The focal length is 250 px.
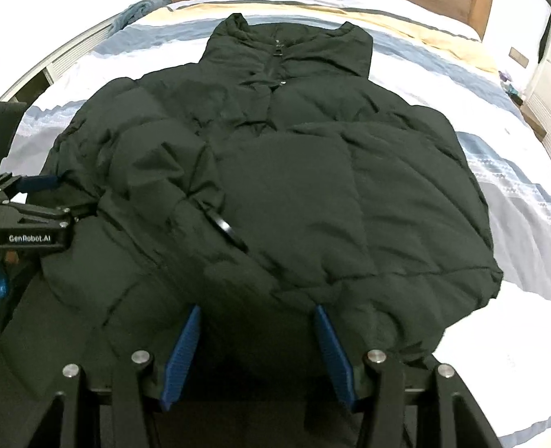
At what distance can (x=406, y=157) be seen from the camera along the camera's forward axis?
6.06 inches

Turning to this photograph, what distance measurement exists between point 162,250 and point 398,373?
0.130m

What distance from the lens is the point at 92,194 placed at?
0.181 m

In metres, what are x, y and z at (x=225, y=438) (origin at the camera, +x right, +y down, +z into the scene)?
(-0.024, 0.110, 0.092)

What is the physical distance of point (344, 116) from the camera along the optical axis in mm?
253

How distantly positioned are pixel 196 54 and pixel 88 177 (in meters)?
0.450

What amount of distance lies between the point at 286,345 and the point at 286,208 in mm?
72

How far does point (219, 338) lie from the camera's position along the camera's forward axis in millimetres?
114

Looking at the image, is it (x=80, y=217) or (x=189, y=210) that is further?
(x=80, y=217)

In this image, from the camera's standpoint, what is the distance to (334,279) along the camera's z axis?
0.398 ft

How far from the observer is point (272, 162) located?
0.152 metres

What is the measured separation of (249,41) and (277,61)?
7.2cm

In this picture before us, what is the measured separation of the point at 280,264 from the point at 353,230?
42 mm

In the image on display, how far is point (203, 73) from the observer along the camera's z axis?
30.5 cm

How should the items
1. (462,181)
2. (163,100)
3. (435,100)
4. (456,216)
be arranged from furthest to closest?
(435,100) > (163,100) > (462,181) > (456,216)

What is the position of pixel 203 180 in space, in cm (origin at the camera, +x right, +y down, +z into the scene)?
(-4.3, -2.6, 14.5)

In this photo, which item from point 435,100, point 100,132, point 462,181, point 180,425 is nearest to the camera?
point 180,425

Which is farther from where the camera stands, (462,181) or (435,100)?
(435,100)

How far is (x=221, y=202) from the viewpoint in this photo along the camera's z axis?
0.465ft

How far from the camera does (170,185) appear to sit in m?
0.141

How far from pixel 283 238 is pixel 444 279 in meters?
0.098

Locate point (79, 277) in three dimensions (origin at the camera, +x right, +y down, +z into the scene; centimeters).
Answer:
(-13.1, 3.4, 12.6)

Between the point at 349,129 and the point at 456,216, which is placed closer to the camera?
the point at 456,216
